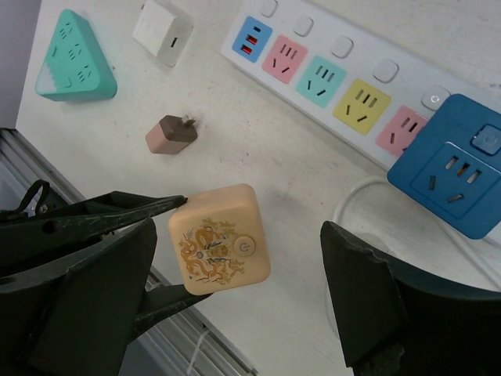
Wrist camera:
Towing the teal triangular socket block near (75, 72) and the white power strip away from the lens together, is the white power strip the trailing one?
Answer: Yes.
When the wrist drifts left in the image from above the tan cube plug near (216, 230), is it going toward or away from the white power strip?
Answer: Away from.
If a right-to-left scan line sweeps across the photo, does it pass the gripper after or before the teal triangular socket block near (75, 72)?
Answer: Before.
With zero at the image's left edge, would a horizontal ruler reading at the white power strip exceed one at the teal triangular socket block near (75, 72)?
Answer: Yes.
